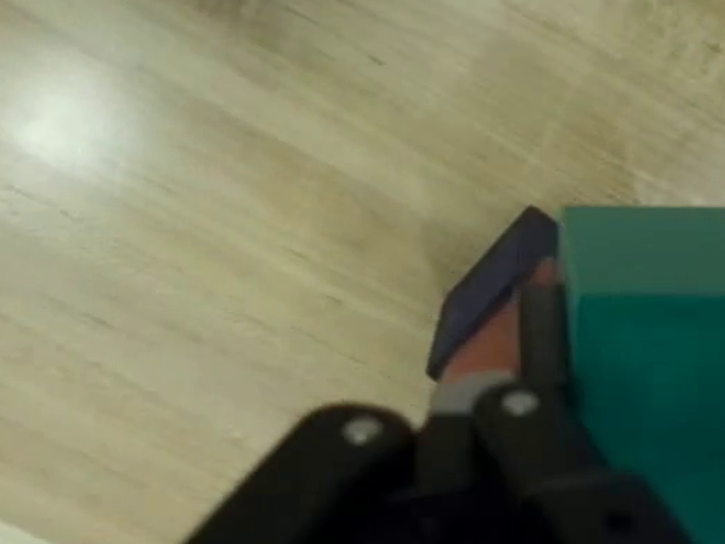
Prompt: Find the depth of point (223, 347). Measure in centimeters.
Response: Approximately 38.9 cm.

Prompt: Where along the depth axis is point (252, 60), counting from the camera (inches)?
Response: Approximately 13.3 in.

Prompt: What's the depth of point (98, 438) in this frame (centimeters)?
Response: Approximately 41.9 cm.

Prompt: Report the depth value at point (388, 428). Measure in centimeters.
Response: Approximately 11.8 cm.

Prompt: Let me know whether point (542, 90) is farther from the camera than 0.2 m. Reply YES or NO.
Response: YES.

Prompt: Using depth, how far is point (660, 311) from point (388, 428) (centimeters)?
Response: Approximately 3.9 cm.

